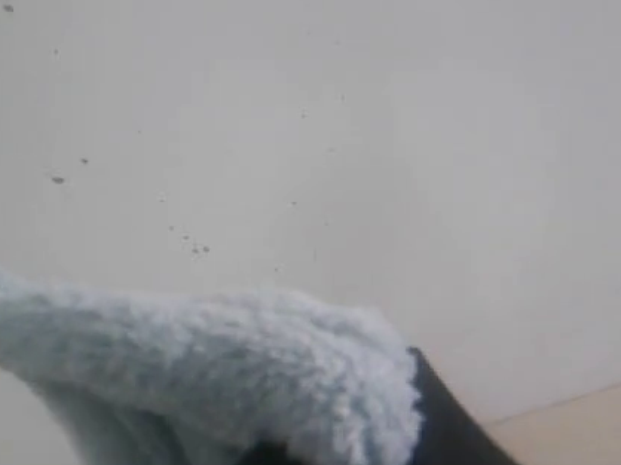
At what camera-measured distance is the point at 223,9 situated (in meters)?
0.605

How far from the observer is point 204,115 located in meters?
0.638

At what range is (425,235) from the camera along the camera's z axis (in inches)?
29.37

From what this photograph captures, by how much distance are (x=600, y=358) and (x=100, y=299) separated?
0.882m

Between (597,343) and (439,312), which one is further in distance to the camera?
(597,343)

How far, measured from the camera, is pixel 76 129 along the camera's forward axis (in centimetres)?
61.8

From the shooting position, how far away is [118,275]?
68.1 centimetres

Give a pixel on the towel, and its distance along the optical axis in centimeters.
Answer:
[193, 348], 10.6 centimeters

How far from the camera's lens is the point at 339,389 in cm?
9.9

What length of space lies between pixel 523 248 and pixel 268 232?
0.939ft

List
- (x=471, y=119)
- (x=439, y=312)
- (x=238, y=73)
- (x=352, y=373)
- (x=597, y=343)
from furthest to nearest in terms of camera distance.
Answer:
(x=597, y=343), (x=439, y=312), (x=471, y=119), (x=238, y=73), (x=352, y=373)

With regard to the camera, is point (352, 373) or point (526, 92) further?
point (526, 92)

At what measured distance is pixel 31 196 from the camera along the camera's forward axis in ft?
2.076

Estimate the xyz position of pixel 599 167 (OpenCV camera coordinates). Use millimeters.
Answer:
(309, -70, 763)

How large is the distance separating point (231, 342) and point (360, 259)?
63.6 centimetres

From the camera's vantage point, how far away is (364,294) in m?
0.759

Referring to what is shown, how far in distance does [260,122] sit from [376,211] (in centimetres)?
14.9

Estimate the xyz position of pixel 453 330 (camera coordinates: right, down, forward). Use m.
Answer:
(0.161, 0.110, 0.809)
